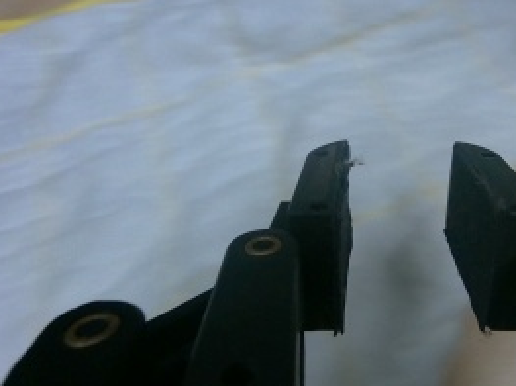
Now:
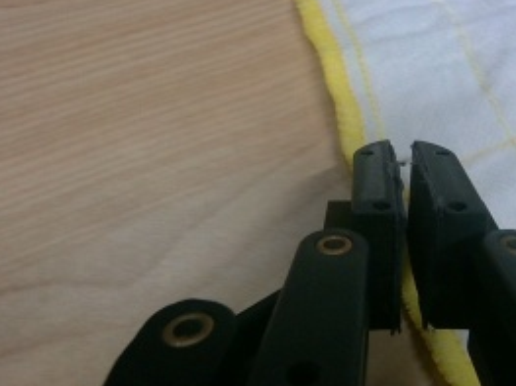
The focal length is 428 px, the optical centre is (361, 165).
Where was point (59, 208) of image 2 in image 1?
out of view
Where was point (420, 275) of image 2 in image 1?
on the gripper
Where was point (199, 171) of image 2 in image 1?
out of view
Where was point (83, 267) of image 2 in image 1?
out of view
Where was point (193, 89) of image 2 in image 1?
out of view
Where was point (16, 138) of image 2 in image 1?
out of view
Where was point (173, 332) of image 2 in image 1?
on the gripper
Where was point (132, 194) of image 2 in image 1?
out of view
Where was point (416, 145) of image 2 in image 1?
on the gripper
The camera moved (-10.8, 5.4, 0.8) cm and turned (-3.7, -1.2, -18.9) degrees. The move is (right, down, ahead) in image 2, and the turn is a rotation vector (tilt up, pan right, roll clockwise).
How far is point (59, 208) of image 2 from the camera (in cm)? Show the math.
Match in image 1: out of view, so can't triangulate
Depth by eye ~ 10.9 cm
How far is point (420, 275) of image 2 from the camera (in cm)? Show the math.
Match in image 1: it moves with the camera, so can't triangulate
Depth by eye ~ 8.3 cm
